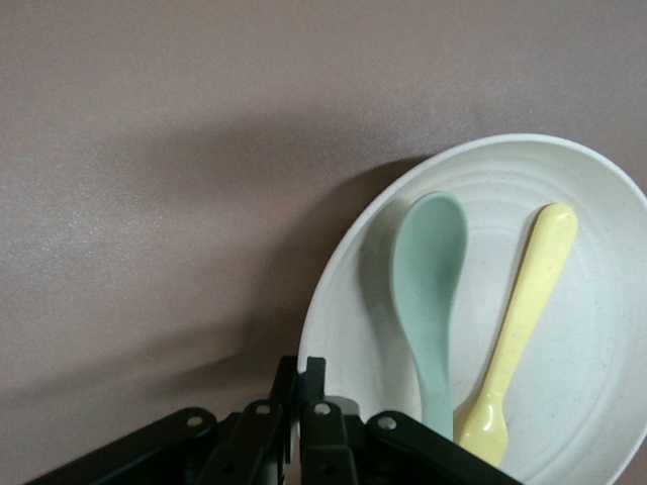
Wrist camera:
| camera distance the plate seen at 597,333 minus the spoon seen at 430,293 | 4.1 centimeters |
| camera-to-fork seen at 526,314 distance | 18.7 centimeters |
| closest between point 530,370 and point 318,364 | point 318,364 |
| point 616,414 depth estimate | 20.1 centimeters |
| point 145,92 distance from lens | 14.6 centimeters |
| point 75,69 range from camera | 13.9 centimeters |
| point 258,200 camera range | 16.1 centimeters |
